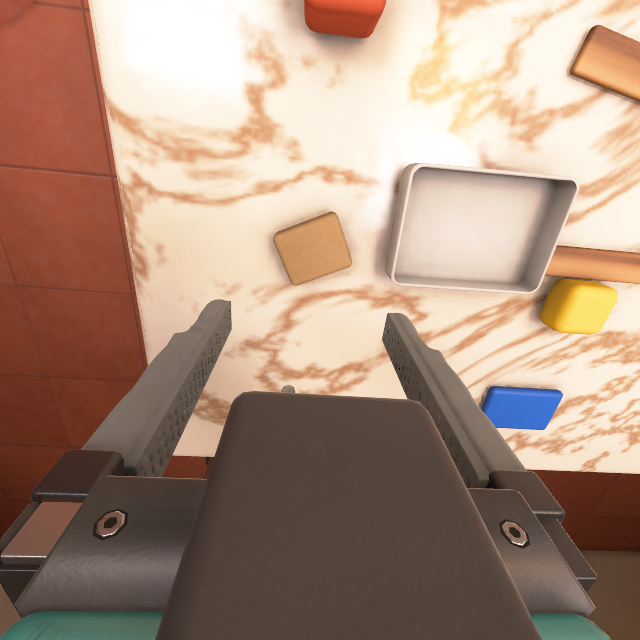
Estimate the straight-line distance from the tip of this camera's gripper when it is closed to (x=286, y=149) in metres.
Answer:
0.171

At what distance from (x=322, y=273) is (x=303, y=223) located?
46 mm

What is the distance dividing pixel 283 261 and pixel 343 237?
0.186ft

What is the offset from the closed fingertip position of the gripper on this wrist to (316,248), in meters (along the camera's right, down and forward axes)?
(0.003, -0.063, 0.107)

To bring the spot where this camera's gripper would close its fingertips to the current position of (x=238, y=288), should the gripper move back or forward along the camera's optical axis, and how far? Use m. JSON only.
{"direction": "forward", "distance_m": 0.144}

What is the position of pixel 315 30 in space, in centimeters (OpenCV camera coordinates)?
(-0.3, -20.2, 22.1)

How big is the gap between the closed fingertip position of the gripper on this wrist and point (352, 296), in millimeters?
158

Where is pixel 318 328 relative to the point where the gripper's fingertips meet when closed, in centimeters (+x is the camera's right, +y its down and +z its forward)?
(0.4, 0.9, 16.6)

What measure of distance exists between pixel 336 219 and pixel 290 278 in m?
0.066

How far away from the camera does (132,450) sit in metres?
0.075

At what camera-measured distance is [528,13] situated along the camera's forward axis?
0.753ft

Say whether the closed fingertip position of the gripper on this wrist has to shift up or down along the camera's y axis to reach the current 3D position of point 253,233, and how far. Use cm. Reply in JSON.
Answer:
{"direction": "up", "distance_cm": 8.0}

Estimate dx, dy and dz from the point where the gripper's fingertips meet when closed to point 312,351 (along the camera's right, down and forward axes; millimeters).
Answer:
(-3, 34, 178)

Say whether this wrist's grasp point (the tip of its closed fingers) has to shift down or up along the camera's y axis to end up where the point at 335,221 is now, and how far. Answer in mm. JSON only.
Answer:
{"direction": "up", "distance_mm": 83}

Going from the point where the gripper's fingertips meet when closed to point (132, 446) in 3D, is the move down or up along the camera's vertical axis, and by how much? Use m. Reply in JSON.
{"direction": "down", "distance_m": 0.030}

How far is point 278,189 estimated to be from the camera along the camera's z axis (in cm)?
27.5

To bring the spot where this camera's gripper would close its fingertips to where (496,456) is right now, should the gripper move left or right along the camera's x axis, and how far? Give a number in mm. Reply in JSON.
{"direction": "right", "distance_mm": 52}

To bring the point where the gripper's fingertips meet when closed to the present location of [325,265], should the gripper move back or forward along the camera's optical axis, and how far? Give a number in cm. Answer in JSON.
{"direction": "forward", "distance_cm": 11.4}

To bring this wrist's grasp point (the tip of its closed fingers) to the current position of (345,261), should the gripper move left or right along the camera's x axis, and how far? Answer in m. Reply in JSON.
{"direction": "right", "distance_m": 0.028}

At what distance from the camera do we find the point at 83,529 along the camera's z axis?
0.161 feet
